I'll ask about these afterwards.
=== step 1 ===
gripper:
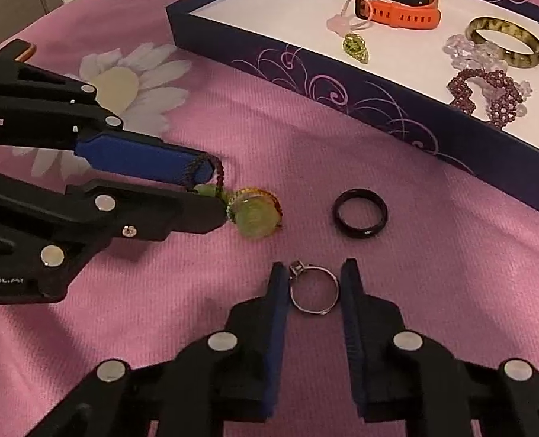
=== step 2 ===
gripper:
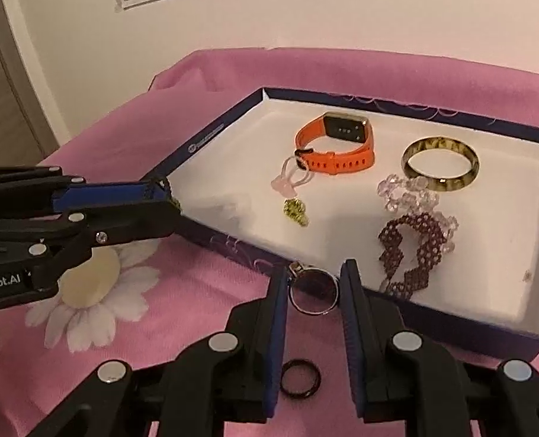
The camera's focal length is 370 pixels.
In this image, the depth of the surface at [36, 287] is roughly 11.1cm.
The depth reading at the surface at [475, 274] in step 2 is 18.7cm.
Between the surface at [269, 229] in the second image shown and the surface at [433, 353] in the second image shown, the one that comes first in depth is the surface at [433, 353] in the second image shown.
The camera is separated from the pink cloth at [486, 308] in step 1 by 11.3cm.
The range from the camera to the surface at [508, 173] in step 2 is 23.6cm.
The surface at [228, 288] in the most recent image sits 22.9cm from the camera.
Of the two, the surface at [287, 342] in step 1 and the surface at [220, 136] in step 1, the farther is the surface at [220, 136] in step 1.
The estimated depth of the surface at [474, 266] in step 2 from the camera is 19.2cm.
